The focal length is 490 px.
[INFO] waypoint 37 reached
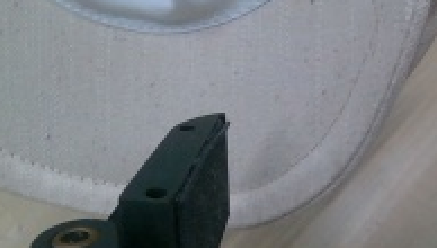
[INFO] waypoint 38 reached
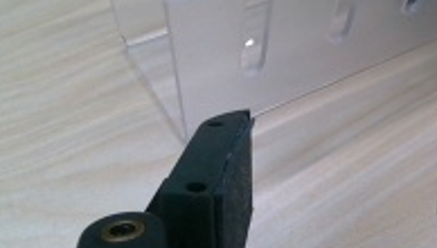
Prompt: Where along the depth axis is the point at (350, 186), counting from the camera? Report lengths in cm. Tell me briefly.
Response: 18.3 cm from the camera.

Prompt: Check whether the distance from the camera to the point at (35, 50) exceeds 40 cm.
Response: no

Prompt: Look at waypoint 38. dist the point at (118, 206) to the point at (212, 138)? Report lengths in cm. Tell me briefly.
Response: 9.3 cm

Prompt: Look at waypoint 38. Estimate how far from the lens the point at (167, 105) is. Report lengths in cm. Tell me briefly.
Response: The camera is 21.1 cm from the point at (167, 105).

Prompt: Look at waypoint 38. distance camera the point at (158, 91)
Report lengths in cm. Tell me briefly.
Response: Maybe 21.6 cm.

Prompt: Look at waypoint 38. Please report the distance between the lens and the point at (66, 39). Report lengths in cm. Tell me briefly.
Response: Close to 24.1 cm.

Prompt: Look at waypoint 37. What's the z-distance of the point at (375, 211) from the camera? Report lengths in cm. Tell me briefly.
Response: Maybe 21.9 cm.

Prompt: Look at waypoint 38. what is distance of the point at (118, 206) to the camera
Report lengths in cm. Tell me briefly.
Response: Looks like 18.4 cm.

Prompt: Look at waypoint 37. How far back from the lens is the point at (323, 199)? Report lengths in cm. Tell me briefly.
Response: The depth is 23.4 cm.

